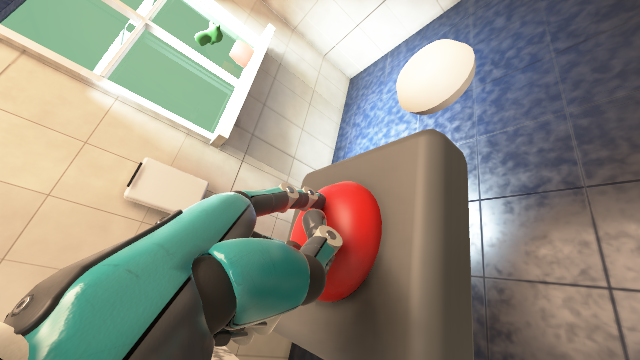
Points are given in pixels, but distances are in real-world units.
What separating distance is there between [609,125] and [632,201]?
0.262 meters

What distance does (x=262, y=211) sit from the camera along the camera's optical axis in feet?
0.315

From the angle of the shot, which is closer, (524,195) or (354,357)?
(354,357)

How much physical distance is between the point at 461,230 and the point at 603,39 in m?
1.359

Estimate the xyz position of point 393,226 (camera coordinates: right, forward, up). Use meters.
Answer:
(0.034, 0.115, -0.022)

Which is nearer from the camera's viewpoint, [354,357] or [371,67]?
[354,357]

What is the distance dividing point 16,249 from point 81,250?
17.6cm

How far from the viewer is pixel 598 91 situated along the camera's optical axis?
85.4 centimetres

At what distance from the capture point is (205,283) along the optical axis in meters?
0.051

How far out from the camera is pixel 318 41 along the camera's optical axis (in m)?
2.084

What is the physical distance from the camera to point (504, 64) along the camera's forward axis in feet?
3.850

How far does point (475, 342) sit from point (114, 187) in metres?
1.555

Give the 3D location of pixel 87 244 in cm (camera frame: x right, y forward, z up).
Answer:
(-96.2, 103.0, -26.7)

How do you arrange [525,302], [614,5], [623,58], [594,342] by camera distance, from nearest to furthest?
[594,342], [525,302], [623,58], [614,5]

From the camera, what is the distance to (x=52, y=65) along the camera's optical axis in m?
1.073

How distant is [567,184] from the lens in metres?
0.814

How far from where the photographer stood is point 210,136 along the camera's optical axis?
139.0 cm

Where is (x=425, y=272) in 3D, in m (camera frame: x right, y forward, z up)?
(0.041, 0.097, -0.036)

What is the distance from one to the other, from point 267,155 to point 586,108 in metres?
1.492

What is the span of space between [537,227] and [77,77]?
1934 millimetres

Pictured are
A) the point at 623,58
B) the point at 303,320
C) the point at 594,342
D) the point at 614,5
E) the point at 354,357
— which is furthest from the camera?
the point at 614,5

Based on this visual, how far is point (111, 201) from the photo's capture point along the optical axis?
1.105 m
